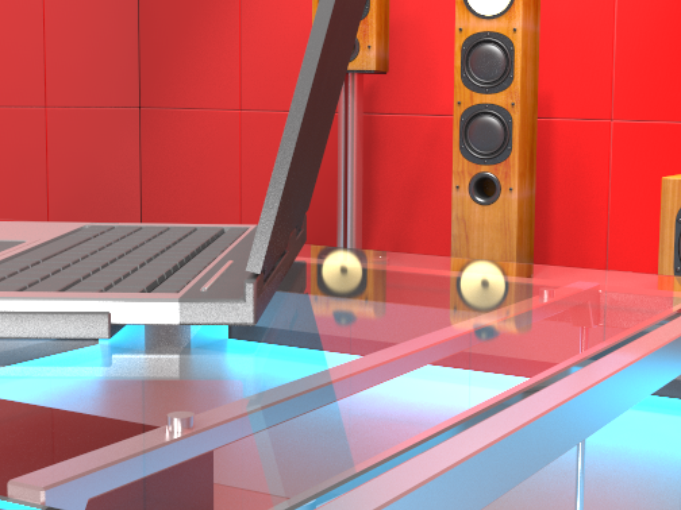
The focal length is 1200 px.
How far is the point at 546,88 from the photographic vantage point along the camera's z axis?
3.97m

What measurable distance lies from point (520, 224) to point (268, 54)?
146 cm

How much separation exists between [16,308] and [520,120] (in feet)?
9.86

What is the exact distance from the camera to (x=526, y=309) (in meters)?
0.67

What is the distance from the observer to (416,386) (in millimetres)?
487

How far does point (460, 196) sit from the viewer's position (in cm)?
356

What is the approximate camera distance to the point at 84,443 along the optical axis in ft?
1.35

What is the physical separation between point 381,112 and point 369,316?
3.72m

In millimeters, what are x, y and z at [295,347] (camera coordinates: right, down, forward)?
(-21, 43, 564)

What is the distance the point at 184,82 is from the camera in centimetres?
479

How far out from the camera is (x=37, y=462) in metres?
0.39

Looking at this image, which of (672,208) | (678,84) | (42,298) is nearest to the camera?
(42,298)

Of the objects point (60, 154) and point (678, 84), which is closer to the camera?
point (678, 84)

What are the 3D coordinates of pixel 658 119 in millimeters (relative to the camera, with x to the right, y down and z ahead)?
(1023, -438, 3776)

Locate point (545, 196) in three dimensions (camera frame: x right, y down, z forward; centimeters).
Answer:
(69, -20, 401)

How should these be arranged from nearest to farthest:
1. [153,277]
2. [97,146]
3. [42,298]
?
[42,298] < [153,277] < [97,146]

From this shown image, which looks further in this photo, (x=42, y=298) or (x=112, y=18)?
(x=112, y=18)

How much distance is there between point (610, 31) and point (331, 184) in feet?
3.94

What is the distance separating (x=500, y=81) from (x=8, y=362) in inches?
120

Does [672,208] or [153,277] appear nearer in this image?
[153,277]

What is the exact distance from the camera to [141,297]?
1.91ft

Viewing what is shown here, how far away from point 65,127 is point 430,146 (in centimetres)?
139

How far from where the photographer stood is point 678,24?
12.2 feet
